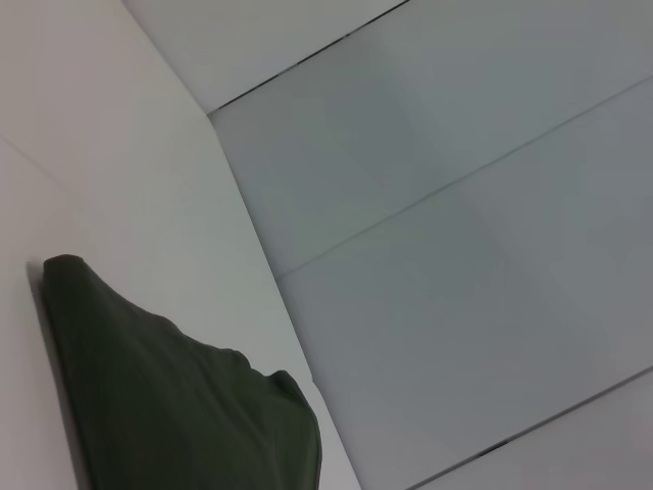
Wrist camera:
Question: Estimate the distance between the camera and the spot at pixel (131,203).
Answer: 55.2 centimetres

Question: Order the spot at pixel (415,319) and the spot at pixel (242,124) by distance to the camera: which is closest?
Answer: The spot at pixel (415,319)

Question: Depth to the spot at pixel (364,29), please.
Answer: 119.5 centimetres

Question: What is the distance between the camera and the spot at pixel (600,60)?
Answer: 104.0 centimetres

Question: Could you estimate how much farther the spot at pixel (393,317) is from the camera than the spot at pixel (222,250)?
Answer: 17.2 centimetres

